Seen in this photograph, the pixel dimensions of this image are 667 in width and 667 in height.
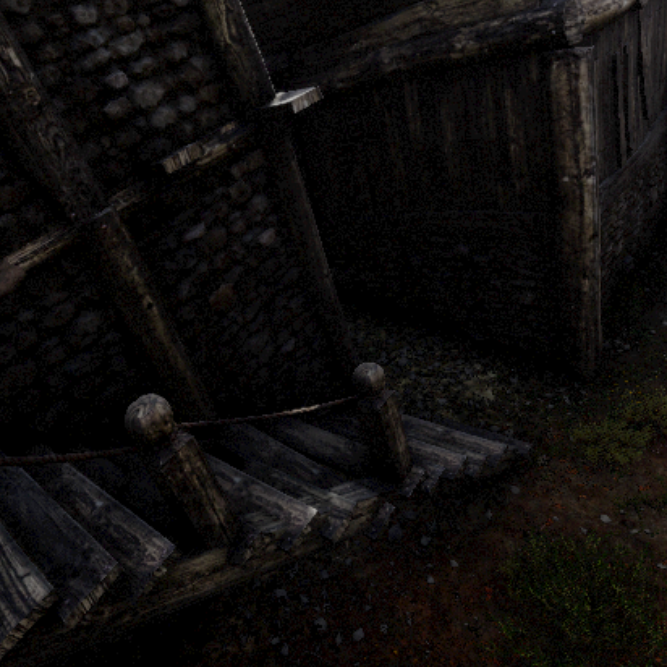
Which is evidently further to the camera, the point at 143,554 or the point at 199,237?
the point at 199,237

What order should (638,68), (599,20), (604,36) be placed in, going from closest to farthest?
(599,20) < (604,36) < (638,68)

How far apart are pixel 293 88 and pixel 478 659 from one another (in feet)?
29.1

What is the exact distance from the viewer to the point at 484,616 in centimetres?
595

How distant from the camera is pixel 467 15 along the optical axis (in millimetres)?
7129

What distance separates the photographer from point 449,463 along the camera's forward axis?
236 inches

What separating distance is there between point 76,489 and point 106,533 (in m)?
0.63

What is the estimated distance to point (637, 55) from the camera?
8.73 metres

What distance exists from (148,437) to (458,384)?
6.67 metres

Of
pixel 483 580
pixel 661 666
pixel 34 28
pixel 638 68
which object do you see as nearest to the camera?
pixel 34 28

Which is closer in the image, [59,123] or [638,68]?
[59,123]

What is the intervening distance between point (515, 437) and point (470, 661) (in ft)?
10.5

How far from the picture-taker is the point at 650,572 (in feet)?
19.9

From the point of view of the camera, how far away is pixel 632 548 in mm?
6325

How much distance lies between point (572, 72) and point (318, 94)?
127 inches

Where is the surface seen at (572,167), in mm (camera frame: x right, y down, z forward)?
(2984, -2105, 7140)

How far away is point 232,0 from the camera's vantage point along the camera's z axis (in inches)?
206

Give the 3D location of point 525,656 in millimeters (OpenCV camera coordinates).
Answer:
(1945, 3360, 5540)

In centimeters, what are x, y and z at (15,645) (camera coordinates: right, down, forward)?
(-161, 157, 238)

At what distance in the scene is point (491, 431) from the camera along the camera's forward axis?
7957 mm

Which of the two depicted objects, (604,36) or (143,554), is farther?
(604,36)

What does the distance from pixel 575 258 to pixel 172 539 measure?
6.59m

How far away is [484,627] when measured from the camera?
584cm
